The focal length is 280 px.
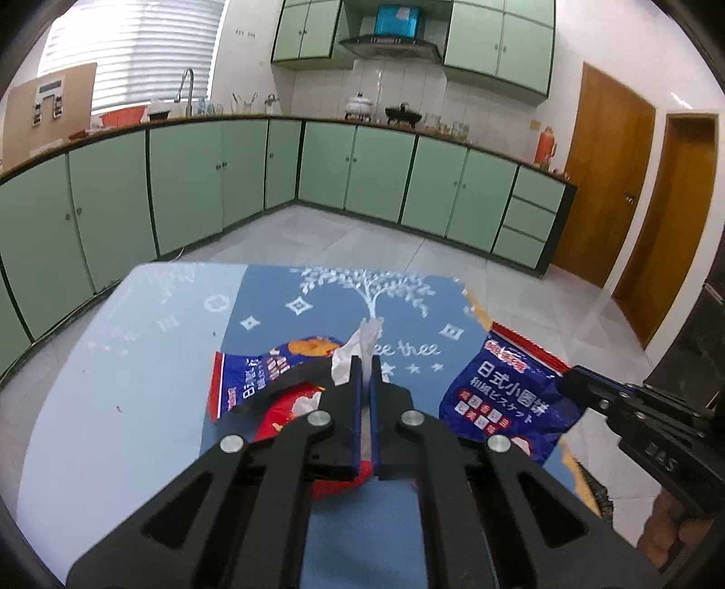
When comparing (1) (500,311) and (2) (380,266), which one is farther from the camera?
(2) (380,266)

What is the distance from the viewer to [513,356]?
0.535ft

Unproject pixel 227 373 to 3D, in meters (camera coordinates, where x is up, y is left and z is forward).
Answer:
(-0.064, 0.117, 0.211)

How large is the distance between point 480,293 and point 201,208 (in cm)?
164.0

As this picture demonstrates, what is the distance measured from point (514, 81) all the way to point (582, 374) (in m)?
2.086

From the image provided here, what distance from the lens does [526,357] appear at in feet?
0.519

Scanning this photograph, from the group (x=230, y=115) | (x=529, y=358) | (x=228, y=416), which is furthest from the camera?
(x=230, y=115)

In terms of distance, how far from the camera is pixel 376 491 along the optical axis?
0.534 feet

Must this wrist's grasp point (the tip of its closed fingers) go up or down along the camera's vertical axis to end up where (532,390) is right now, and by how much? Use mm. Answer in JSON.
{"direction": "down", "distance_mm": 25}

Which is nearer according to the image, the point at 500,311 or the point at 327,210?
the point at 500,311

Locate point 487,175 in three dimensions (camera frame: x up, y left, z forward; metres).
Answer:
(0.816, -0.820, 1.607)

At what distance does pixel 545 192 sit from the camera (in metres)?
1.492

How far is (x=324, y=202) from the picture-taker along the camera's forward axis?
7.135 feet

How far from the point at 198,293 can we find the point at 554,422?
15.07 inches

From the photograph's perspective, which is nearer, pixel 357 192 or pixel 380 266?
pixel 380 266

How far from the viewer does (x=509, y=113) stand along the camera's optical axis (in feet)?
5.559

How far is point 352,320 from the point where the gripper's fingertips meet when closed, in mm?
189

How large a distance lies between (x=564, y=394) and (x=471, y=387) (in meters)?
0.066

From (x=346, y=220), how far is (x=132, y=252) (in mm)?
1524

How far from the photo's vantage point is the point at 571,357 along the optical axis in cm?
110.0

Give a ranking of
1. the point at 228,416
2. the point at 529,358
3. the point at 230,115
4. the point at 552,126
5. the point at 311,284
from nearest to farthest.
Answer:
1. the point at 529,358
2. the point at 228,416
3. the point at 311,284
4. the point at 230,115
5. the point at 552,126

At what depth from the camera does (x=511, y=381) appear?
0.518ft

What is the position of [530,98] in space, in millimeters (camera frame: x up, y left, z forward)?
(1514, -1259, 1430)

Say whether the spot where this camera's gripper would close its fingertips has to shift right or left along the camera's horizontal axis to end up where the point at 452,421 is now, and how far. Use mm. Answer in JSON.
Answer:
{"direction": "right", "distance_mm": 62}

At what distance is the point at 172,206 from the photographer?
1.128 m

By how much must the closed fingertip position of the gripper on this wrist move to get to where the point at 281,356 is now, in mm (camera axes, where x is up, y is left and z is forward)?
(-13, 67, 84)

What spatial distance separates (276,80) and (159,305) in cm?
268.2
